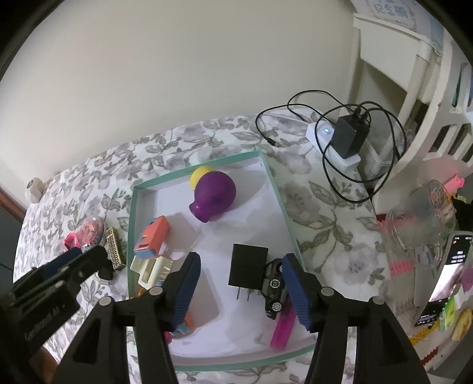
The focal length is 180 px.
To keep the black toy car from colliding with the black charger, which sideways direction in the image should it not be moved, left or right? right
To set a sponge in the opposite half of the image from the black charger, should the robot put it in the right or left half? left
